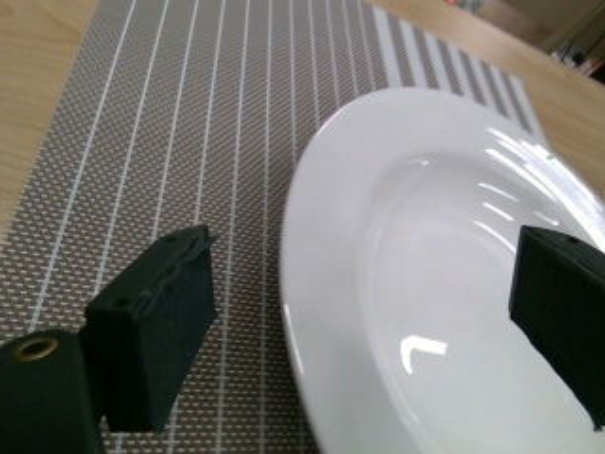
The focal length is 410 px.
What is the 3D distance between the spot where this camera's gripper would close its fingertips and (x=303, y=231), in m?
0.019

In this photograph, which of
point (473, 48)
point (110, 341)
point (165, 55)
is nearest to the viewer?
point (110, 341)

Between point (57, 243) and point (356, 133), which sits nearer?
point (57, 243)

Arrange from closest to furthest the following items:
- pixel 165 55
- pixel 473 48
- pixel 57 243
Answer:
pixel 57 243, pixel 165 55, pixel 473 48

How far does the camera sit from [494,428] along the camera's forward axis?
0.512ft

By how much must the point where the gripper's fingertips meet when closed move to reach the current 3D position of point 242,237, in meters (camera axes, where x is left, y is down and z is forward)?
(0.038, -0.004, 0.039)

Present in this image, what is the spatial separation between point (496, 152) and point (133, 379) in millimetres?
191

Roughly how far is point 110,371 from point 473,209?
0.179 metres

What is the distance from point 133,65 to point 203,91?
2.8 cm

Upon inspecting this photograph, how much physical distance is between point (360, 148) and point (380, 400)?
8.6cm

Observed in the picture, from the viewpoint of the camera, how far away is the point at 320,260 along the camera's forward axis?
4.69 inches

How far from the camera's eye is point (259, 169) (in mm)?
170

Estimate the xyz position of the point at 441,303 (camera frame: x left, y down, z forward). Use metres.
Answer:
(-0.060, 0.033, 0.174)

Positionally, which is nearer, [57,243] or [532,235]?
[532,235]

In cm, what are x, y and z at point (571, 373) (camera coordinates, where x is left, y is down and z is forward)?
(-5.2, 2.8, 7.6)

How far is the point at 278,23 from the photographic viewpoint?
224 mm

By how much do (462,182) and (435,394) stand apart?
0.098 m

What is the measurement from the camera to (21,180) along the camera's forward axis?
129 mm

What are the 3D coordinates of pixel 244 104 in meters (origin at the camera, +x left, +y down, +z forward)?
(0.025, -0.054, 0.184)

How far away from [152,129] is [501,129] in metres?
0.165

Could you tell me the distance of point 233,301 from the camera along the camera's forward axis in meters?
0.138

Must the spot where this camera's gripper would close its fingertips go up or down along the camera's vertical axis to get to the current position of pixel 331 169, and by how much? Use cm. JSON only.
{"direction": "up", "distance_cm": 2.7}

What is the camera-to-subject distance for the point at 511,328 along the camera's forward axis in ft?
0.610

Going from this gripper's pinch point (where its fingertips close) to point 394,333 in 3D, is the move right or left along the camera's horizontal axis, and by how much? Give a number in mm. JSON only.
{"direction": "right", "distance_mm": 19}

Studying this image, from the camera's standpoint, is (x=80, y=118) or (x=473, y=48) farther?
(x=473, y=48)

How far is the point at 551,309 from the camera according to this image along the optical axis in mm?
82

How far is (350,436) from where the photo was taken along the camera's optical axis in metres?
0.097
